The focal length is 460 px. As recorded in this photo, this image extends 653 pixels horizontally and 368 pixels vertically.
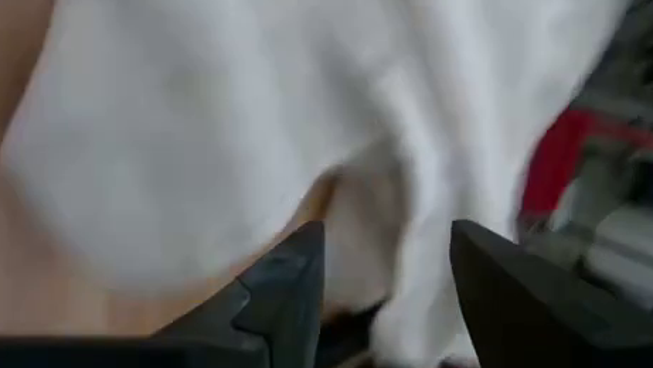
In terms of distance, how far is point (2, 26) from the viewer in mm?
121

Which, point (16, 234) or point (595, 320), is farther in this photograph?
point (16, 234)

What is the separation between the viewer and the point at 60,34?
0.419ft

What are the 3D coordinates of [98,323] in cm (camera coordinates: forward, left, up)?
(17.5, 8.5, -5.2)

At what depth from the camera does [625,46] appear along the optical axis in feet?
9.294

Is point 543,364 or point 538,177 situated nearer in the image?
point 543,364

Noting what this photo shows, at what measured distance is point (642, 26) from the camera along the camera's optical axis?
9.287ft

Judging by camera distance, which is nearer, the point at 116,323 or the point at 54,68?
the point at 54,68

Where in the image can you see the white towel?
(245, 101)

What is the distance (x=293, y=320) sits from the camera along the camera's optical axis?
79 mm

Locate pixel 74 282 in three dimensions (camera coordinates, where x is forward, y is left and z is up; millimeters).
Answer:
(163, 88, -34)

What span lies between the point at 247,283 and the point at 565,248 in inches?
161.41

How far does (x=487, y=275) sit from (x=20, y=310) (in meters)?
0.149

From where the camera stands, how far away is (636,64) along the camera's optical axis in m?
2.916

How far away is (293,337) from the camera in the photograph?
0.263ft

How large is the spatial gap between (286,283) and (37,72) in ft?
0.336

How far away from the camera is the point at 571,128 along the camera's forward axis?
94.75 inches

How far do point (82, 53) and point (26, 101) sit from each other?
20 mm
